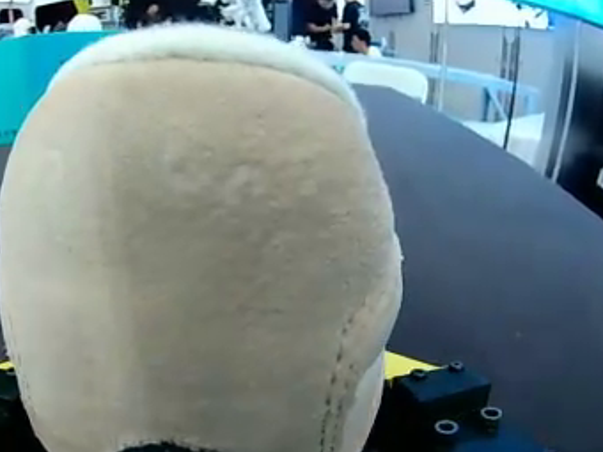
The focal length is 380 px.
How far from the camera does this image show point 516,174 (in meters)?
0.41

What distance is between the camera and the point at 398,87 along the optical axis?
167.6 centimetres

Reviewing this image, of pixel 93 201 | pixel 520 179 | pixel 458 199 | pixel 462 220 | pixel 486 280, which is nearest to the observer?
pixel 93 201

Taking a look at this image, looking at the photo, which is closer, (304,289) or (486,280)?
(304,289)

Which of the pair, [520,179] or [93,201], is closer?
[93,201]

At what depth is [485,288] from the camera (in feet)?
0.68

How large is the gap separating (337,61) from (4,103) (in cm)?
188.6

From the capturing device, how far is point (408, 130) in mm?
533

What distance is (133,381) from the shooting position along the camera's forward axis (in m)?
0.05

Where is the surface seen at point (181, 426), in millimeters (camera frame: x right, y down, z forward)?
(-16, 30, 47)

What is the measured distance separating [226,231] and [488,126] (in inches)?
90.54

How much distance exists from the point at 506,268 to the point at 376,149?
0.772 ft

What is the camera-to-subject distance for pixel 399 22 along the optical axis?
5151 millimetres

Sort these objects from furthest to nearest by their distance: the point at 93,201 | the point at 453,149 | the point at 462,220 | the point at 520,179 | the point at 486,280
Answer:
the point at 453,149 > the point at 520,179 > the point at 462,220 > the point at 486,280 > the point at 93,201

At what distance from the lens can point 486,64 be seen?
3.44m

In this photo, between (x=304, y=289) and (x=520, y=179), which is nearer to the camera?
(x=304, y=289)

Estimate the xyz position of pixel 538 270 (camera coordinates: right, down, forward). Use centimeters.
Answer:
(17.0, 3.2, 22.6)

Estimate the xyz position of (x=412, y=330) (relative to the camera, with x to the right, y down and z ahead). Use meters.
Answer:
(0.055, 0.050, 0.171)

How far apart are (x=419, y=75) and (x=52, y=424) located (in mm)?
1847

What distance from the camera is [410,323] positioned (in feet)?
0.58

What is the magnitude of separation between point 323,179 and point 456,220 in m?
0.26

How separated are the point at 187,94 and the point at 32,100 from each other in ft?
1.44

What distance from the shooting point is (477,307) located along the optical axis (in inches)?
7.47
